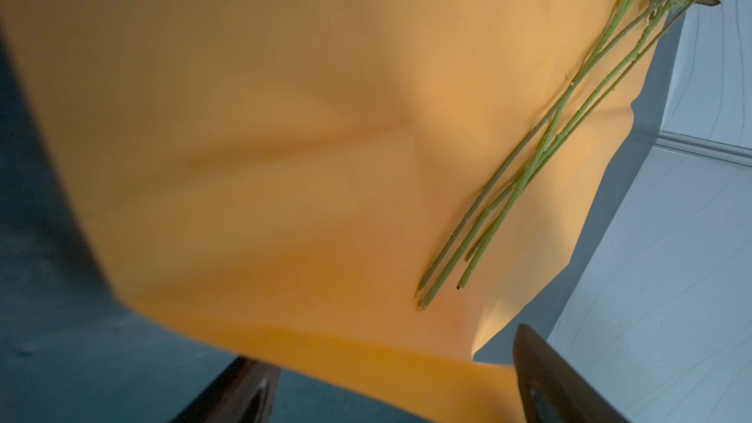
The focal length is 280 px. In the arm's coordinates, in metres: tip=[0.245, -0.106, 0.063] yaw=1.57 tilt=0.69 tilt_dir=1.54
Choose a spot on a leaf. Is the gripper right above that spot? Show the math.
Leaf: pixel (709, 0)
Spot straight below the gripper: (318, 254)
Offset right in the picture ≈ 0.428 m
Offset up in the picture ≈ 0.111 m
Picture right, in the arm's axes = (cos(yaw), sin(yaw)) = (cos(1.57), sin(1.57)) = (0.001, 1.000)
Picture up, in the arm's axes = (-sin(yaw), cos(yaw)) = (-1.000, 0.001)
Move = offset right · picture right + offset up · picture up = 0.428 · (0.001, 1.000) + 0.111 · (-1.000, 0.001) = (-0.111, 0.428) m
New position = tip + move = (0.245, -0.106) + (-0.111, 0.428) = (0.134, 0.322) m
Length of the move = √((-0.111)² + 0.428²) = 0.442 m
Lined up (within 0.02 m)? 0.442 ≥ 0.02, so no
